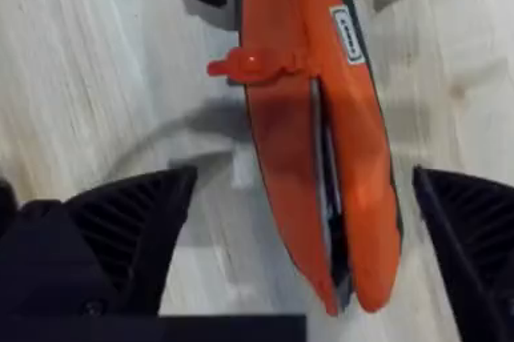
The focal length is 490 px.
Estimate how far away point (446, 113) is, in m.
0.353
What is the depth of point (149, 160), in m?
0.346
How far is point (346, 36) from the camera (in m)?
0.296
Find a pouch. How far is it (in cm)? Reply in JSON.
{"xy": [314, 143], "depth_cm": 25.3}
